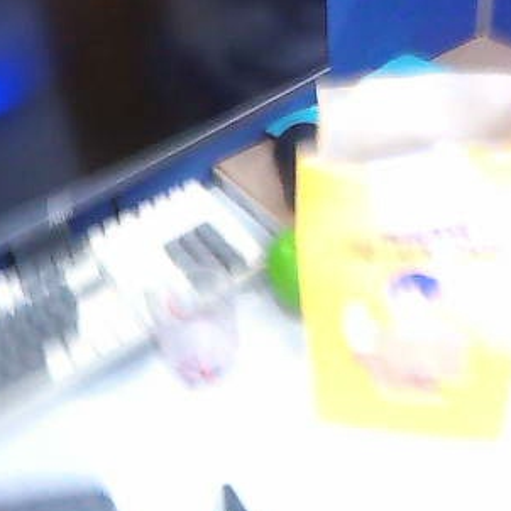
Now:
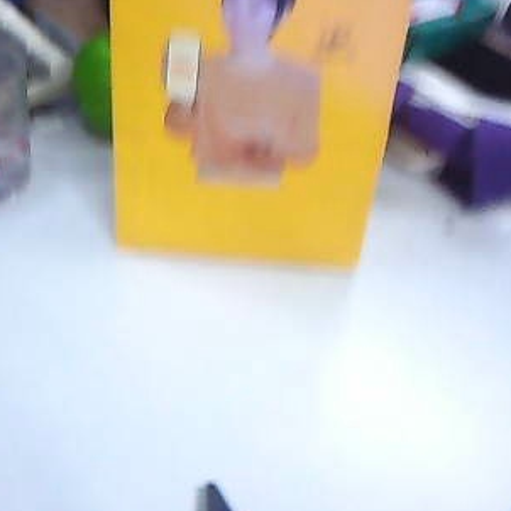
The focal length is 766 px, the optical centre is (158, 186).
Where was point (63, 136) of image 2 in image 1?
[261, 312]
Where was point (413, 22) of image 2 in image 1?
out of view
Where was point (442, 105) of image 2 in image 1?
out of view
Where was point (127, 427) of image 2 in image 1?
out of view
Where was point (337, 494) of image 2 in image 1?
out of view
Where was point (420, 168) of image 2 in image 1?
out of view
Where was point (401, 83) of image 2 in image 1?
out of view
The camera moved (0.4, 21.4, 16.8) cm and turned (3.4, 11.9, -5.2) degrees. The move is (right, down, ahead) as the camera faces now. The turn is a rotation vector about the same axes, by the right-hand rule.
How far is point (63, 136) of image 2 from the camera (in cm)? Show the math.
Same point in image 1: (261, 312)
Lens distortion: small
Without the rotation = (261, 312) rotated by (-3.4, -11.9, 5.2) degrees = (88, 360)
Parallax in y = 360 - 136 = 224 px
Pixels from centre = 360 - 186 = 174 px
Depth = (focal length * move down - pixels from centre * move ahead) / parallax = (766 * 21.4 - 174 * 16.8) / 224 = (16392.4 - 2923.2) / 224 = 13469.2 / 224 = 60.1 cm
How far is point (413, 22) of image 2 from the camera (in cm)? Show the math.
Same point in image 1: out of view, so can't triangulate
Depth by eye ~ 54.3 cm
